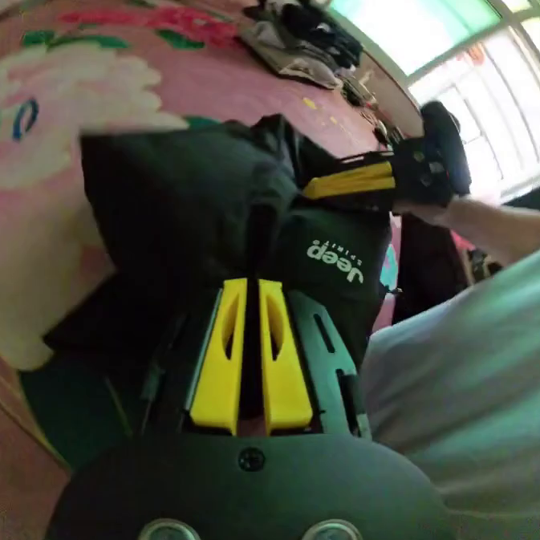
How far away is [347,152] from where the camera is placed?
0.586 meters

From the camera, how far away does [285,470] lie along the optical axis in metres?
0.040

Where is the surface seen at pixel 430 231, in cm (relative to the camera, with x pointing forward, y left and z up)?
(91.8, -76.4, 19.2)

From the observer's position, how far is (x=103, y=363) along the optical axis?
0.502ft

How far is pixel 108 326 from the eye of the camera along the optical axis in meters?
0.166

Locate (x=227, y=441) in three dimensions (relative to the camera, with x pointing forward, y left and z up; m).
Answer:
(0.046, 0.010, -0.043)

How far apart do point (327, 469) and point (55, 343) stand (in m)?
0.222

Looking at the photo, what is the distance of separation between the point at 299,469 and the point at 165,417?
41mm

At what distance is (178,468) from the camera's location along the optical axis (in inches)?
1.49

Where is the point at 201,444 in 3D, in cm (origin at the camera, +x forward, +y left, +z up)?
(4.4, 1.7, -4.3)

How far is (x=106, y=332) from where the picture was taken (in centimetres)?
16.3

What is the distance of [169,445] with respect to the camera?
42 mm

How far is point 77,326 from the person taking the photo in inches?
5.91

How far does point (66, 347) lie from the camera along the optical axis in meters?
0.138
